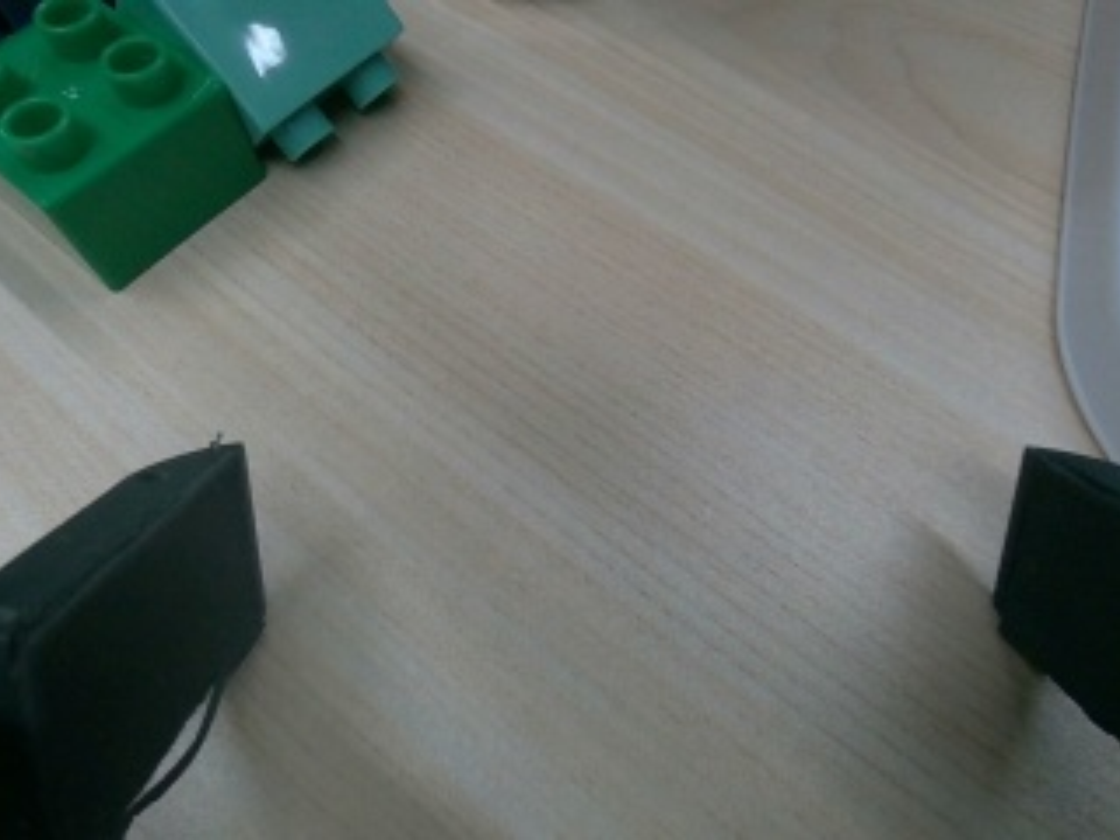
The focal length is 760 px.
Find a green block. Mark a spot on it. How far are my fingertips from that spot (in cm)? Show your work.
Where the fingertips would meet: at (618, 464), depth ~ 11.2 cm
Green block: at (92, 113), depth ~ 10.9 cm
Ahead = object depth - fingertip depth = 10.9 - 11.2 = -0.3 cm
Right of the fingertips ~ -7.6 cm
Down from the fingertips ~ -5.1 cm
Straight-line distance = sqrt(ahead**2 + right**2 + down**2) = sqrt((-0.3)**2 + (-7.6)**2 + (-5.1)**2) = 9.2 cm
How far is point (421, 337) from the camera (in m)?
0.115
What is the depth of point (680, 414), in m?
0.109
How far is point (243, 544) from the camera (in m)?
0.078
